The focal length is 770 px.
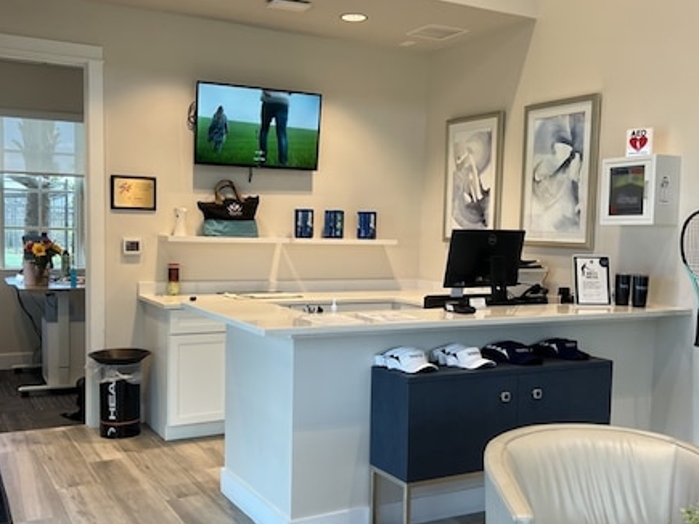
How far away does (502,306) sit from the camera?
431 centimetres

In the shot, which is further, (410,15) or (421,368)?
(410,15)

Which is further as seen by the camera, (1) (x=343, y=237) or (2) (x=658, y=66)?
(1) (x=343, y=237)

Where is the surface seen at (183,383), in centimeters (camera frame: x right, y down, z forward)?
(-106, 78, 485)

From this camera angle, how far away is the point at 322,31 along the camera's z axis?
5570 millimetres

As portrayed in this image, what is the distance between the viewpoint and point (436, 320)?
3494mm

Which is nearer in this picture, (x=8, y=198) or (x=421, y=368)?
(x=421, y=368)

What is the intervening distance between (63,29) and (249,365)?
2700 mm

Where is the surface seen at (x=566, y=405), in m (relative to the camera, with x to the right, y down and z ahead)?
(1.03, 0.68, 3.61)

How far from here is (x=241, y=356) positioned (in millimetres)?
3698

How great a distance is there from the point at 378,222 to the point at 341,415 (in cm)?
297

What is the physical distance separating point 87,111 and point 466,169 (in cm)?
273

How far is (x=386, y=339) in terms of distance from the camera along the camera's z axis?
347cm

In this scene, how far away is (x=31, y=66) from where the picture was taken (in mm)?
6893

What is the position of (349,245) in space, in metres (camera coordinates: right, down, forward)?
(0.00, -0.13, 6.00)

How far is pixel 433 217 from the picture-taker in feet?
20.4

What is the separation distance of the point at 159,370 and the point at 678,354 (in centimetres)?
316

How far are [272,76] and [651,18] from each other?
2567 mm

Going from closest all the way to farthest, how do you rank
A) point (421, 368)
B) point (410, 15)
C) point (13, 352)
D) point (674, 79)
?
point (421, 368) → point (674, 79) → point (410, 15) → point (13, 352)

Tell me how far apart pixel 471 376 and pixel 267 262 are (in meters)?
2.69

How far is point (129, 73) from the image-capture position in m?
5.11

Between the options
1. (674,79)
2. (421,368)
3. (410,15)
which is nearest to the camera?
(421,368)

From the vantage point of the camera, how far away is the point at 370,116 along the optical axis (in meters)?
6.06
